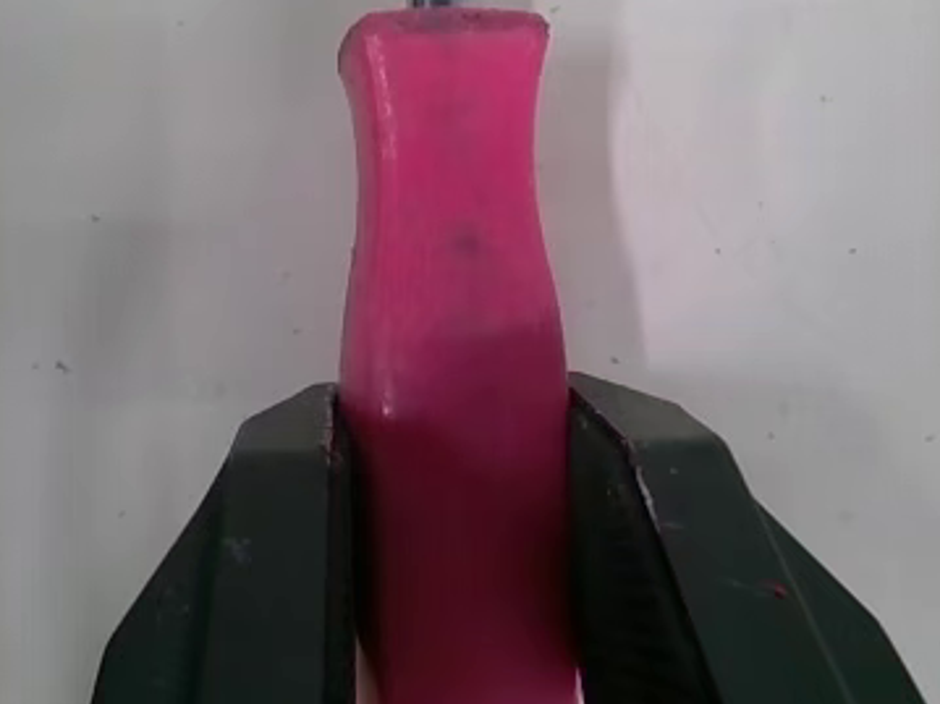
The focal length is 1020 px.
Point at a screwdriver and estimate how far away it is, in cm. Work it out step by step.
Pixel: (446, 171)
Edge pixels: (344, 331), (558, 324)
Size in pixels = sqrt((558 - 344)^2 + (331 - 324)^2) = 214 px
Actual size ≈ 1.9 cm
Distance from the camera = focal length * actual size / size in pixels = 1020 * 1.9 / 214 = 9.1 cm
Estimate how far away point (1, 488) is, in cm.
10.5
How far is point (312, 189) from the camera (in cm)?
10.5
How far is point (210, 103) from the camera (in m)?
0.105
